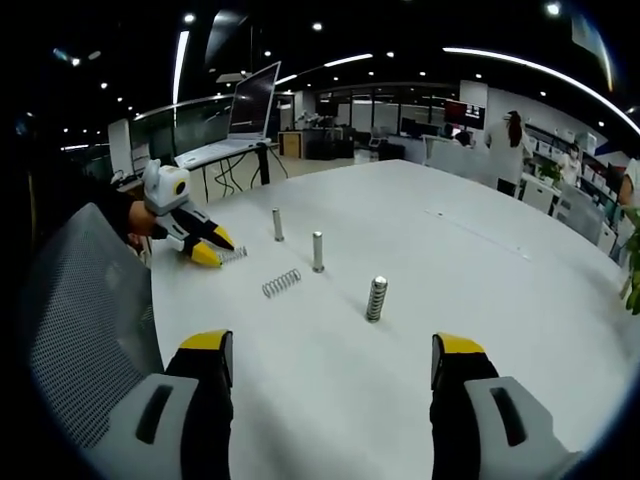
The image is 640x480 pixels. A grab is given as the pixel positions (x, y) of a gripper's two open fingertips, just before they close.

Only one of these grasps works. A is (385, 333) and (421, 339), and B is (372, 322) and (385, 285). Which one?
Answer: B

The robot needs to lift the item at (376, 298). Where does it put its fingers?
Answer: [[353, 291], [400, 310]]

